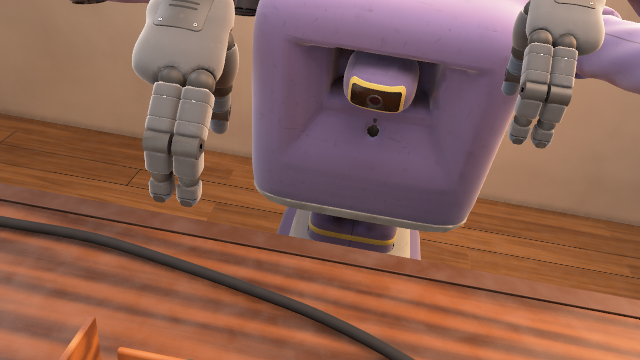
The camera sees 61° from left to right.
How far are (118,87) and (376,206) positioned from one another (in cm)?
178.3

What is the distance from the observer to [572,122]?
2186mm

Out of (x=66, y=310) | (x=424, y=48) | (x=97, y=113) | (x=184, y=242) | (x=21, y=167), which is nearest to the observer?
(x=66, y=310)

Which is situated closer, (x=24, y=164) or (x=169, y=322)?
(x=169, y=322)

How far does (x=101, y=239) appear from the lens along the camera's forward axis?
2.590 ft

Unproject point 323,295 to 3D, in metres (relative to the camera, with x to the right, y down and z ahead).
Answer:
(0.005, 0.163, 0.767)

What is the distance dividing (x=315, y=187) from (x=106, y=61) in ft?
5.65

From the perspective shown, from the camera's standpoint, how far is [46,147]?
234.6cm

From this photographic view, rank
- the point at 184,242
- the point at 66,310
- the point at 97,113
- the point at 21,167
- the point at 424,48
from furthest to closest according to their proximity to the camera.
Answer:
1. the point at 97,113
2. the point at 21,167
3. the point at 184,242
4. the point at 424,48
5. the point at 66,310

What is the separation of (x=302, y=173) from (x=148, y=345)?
0.40 m

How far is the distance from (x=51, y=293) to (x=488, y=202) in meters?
2.02

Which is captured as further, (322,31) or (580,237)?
(580,237)

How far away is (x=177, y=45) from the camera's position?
35.7cm

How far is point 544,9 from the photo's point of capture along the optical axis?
17.44 inches

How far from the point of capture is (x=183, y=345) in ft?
2.18

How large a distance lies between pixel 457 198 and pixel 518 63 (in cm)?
45.2

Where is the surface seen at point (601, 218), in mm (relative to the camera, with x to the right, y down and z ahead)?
(1237, 169, 2391)

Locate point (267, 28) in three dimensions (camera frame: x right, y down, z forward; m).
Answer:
(-0.075, -0.215, 0.772)

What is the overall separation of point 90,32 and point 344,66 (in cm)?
175.4

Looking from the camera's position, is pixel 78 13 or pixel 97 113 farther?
pixel 97 113

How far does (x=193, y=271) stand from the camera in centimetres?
76.1

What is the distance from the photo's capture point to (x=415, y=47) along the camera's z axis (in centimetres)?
74.8

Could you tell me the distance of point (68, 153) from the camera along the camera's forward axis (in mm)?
2327
